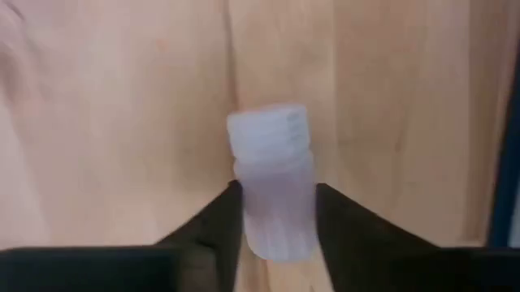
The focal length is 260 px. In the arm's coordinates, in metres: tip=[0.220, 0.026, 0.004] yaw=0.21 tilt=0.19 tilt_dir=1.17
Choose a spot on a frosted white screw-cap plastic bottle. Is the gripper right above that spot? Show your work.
Frosted white screw-cap plastic bottle: at (270, 139)
Where the gripper would land: (283, 191)
Error right in the image ≈ -0.006 m
Error up in the image ≈ 0.023 m
Image right, in the arm's axes = (cos(yaw), sin(yaw)) = (cos(0.21), sin(0.21)) = (0.978, 0.208)
Image up, in the arm's axes = (-sin(yaw), cos(yaw)) = (-0.208, 0.978)
Move = error right × image right + error up × image up = -0.006 × (0.978, 0.208) + 0.023 × (-0.208, 0.978) = (-0.011, 0.021) m
New position = tip + move = (0.220, 0.026) + (-0.011, 0.021) = (0.209, 0.047) m
Length of the move = √((-0.011)² + 0.021²) = 0.024 m
Lined up (within 0.02 m)? 0.024 ≥ 0.02, so no
